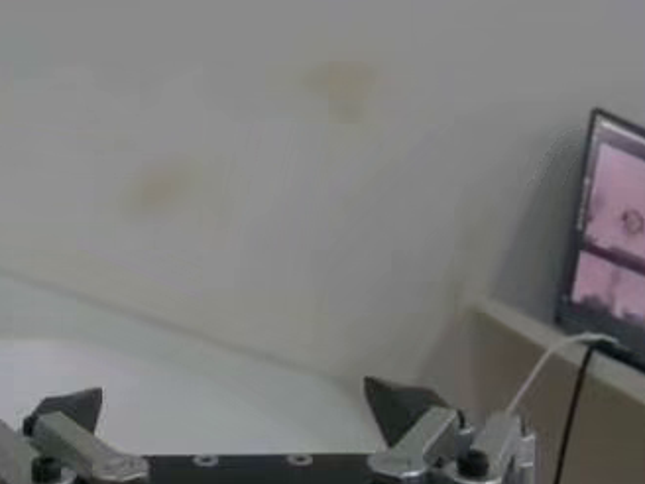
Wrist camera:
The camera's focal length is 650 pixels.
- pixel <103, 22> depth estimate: 0.652 m.
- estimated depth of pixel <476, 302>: 0.821 m.
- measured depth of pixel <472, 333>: 0.827 m.
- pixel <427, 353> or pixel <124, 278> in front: Pixel <124, 278>.
